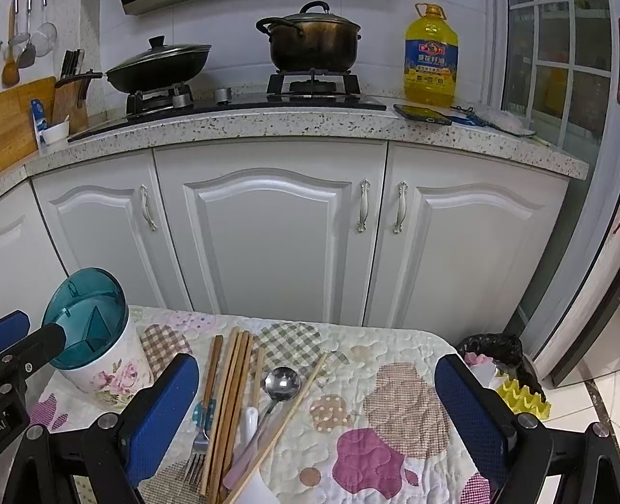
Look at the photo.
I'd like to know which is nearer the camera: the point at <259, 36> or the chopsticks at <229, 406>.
the chopsticks at <229, 406>

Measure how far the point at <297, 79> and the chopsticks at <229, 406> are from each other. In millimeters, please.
about 766 millimeters

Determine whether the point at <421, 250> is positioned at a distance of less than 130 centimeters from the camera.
yes

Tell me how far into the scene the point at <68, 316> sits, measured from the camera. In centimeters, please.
about 26.9 centimeters

